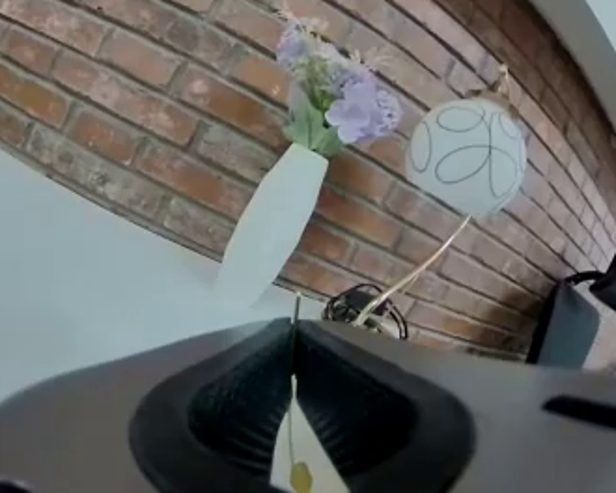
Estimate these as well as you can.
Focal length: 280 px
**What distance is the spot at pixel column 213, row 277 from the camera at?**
390mm.

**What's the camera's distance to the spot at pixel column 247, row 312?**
365mm.

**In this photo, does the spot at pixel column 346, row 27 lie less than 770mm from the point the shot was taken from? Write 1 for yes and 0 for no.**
1

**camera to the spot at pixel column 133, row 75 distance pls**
296mm.

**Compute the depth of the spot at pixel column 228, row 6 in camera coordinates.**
283mm.

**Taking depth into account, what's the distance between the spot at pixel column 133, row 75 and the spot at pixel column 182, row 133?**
109mm.

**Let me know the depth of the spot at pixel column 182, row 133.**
344mm.

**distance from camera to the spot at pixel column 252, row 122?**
359mm.

